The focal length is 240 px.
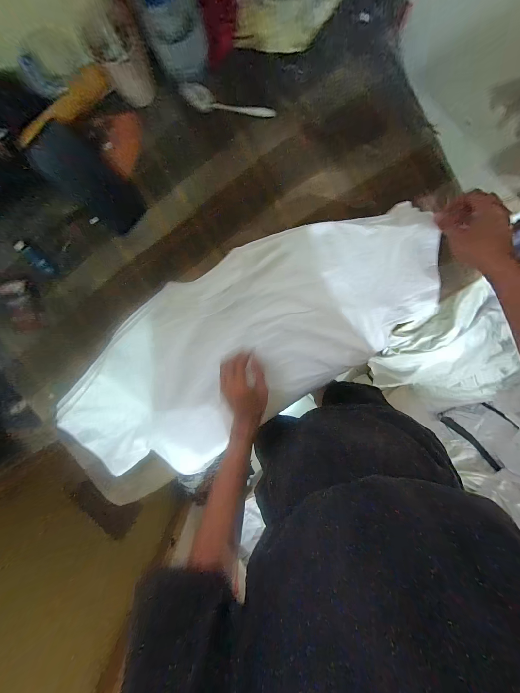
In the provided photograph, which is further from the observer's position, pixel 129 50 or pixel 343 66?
pixel 343 66

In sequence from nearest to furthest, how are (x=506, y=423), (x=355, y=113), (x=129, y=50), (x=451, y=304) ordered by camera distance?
(x=129, y=50), (x=355, y=113), (x=451, y=304), (x=506, y=423)

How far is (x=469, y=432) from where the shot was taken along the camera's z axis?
2.559 feet

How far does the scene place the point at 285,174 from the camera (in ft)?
1.615

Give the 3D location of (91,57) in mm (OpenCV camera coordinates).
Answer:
(-253, -434, 359)

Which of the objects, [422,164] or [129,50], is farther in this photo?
[422,164]

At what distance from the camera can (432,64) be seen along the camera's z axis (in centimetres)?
47.4

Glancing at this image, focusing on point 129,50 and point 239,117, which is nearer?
point 129,50

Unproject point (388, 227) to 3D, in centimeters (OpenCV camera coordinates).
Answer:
(25.4, -23.7, 47.4)

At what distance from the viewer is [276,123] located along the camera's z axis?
470 millimetres

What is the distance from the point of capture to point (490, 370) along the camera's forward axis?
70.9 centimetres

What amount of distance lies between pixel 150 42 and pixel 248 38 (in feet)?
0.534

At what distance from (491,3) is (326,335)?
584 millimetres

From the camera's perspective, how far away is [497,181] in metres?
0.521

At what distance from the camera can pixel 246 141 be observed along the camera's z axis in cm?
48.2

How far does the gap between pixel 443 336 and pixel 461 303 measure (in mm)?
94

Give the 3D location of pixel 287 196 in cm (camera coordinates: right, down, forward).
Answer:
(5.8, -31.6, 50.4)

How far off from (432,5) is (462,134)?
21.5 cm

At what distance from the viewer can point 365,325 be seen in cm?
50.7

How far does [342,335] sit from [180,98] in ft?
1.774

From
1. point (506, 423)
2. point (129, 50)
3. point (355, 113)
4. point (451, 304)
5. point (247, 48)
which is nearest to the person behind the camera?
point (129, 50)

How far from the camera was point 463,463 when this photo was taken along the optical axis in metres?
0.751

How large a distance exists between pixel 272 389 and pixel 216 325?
191 millimetres
